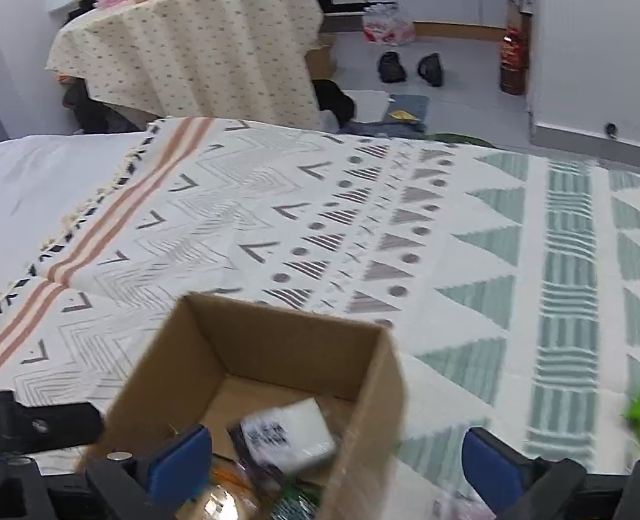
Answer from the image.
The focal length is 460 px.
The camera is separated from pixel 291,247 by 20 inches.
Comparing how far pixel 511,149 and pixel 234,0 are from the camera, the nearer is pixel 234,0.
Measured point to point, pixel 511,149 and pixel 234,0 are 41 inches apart.
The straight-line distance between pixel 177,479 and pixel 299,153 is 23 inches.
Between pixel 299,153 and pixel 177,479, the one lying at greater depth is pixel 299,153.
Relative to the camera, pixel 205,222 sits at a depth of 22 inches.
